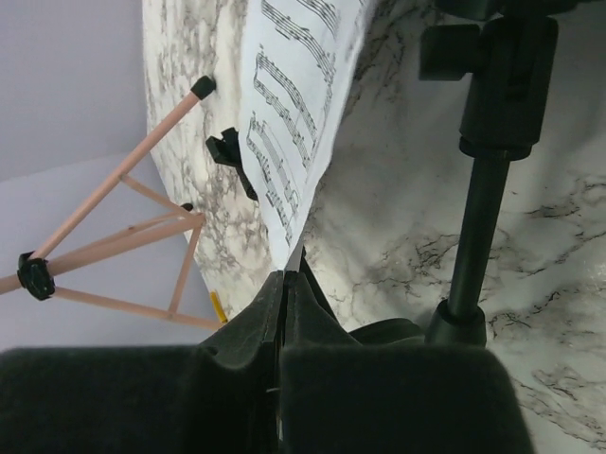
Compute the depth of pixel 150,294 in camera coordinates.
92 cm
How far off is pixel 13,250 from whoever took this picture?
84 cm
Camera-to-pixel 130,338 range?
88 cm
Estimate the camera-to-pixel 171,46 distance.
52 cm
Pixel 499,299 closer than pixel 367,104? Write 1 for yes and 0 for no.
1
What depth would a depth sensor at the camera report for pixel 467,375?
3 cm
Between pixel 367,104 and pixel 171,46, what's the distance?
41 cm
